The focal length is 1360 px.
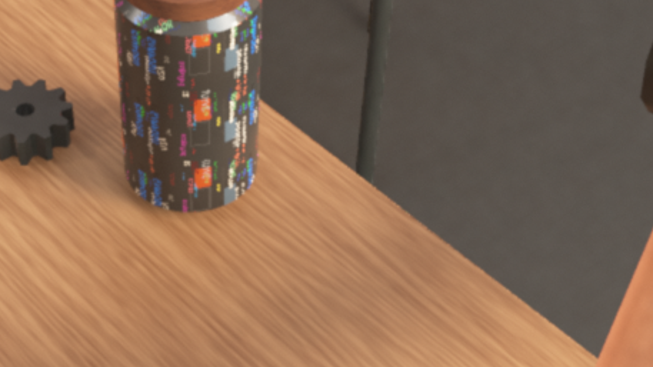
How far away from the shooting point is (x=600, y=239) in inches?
80.71

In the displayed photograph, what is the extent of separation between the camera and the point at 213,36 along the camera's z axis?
0.665 m

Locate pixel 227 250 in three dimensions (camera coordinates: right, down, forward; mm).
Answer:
(-54, 37, 742)

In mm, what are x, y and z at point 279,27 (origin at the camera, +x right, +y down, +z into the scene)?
(-81, -270, 2351)

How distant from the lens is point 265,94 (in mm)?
2229

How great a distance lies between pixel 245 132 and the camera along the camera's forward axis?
73.0 cm

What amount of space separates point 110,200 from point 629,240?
141.0cm

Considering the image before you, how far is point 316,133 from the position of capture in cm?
217.2

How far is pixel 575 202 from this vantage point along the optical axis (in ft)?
6.890

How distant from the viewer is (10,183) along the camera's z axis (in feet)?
2.517

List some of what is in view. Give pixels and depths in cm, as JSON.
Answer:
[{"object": "gear", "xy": [26, 122], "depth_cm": 77.6}, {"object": "jar", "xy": [189, 63], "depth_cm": 67.4}]

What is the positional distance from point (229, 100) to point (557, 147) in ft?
5.038

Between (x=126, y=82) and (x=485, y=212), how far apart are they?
1416mm

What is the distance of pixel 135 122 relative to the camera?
0.718 m
